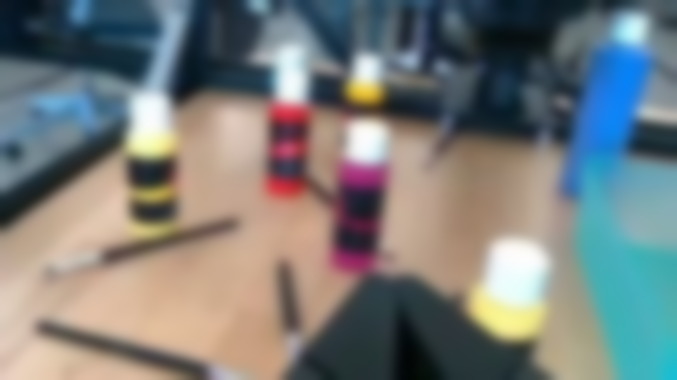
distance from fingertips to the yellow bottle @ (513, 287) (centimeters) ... 19.6
